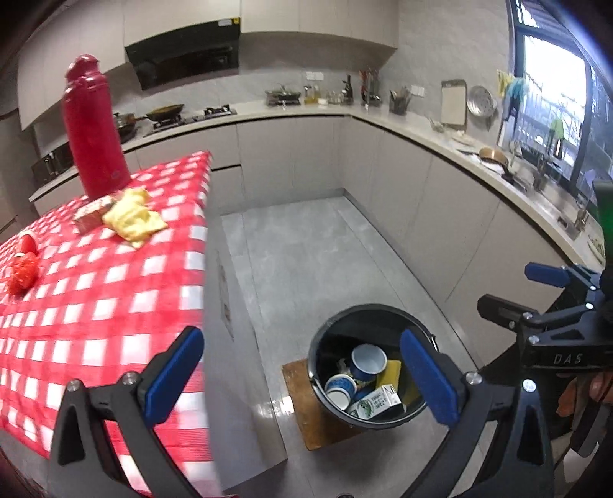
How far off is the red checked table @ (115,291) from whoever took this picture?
That's 214 millimeters.
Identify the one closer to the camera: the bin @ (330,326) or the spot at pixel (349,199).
The bin @ (330,326) is nearer the lens.
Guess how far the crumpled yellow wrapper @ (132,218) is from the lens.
274 millimeters or so.
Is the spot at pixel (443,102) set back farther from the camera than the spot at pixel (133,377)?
yep
